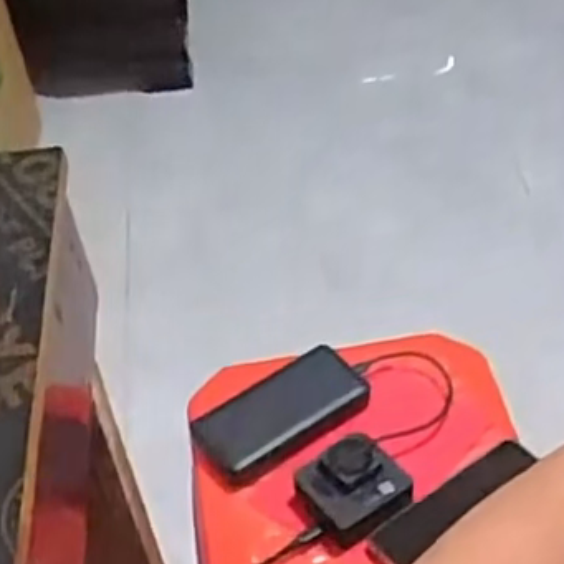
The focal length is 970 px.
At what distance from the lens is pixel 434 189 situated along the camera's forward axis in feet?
6.178

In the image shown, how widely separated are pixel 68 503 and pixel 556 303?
1.335 meters

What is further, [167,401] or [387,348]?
[167,401]

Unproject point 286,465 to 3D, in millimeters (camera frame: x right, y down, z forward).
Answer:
(4, 160, 835)

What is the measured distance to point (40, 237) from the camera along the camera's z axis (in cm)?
54.1

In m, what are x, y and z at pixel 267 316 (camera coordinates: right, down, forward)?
(-0.028, 0.067, 1.845)

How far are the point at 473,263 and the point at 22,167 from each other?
55.29 inches

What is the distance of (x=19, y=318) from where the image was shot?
1.627 feet

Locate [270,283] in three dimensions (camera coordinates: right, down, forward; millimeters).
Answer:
(-22, 5, 1847)

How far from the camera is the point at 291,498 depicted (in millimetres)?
807

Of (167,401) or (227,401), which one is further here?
(167,401)

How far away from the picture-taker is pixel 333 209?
73.48 inches

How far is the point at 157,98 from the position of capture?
236.1 centimetres

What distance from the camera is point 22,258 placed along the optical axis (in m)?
0.537

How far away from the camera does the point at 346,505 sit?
778 millimetres

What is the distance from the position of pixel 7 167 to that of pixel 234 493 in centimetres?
35.9

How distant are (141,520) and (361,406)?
22.2cm

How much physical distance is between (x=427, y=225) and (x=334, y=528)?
3.839ft

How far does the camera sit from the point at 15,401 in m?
0.454

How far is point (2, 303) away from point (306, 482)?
0.370 metres
